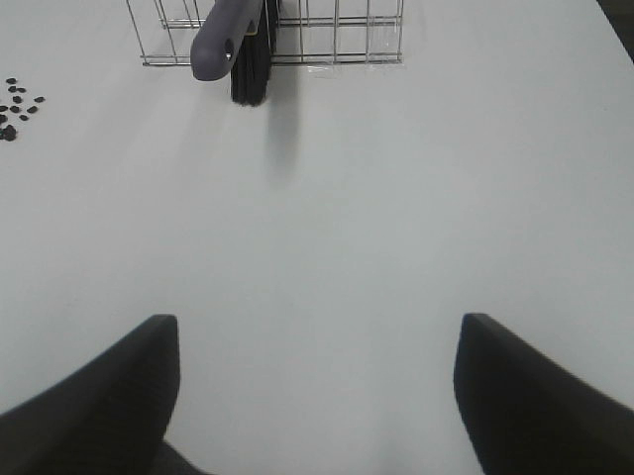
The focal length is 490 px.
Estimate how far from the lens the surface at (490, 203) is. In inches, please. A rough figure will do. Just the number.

17

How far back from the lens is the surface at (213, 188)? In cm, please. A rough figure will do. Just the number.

45

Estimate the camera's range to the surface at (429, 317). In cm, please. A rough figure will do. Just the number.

37

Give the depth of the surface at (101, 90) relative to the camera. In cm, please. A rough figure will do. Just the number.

54

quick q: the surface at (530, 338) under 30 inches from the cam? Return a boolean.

True

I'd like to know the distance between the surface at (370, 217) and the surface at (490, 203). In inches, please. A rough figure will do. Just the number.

4

